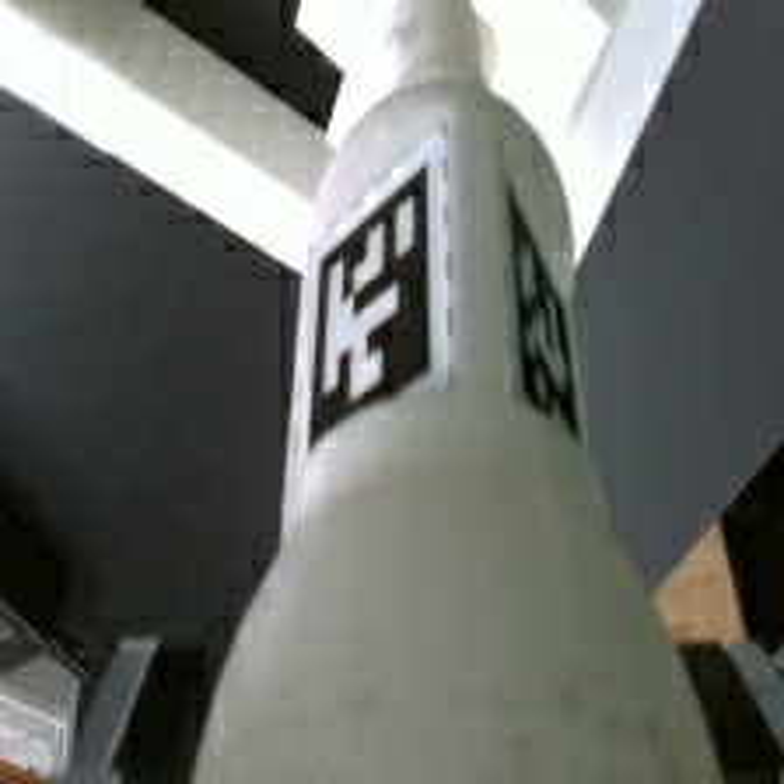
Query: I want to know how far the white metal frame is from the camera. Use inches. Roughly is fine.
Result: 8
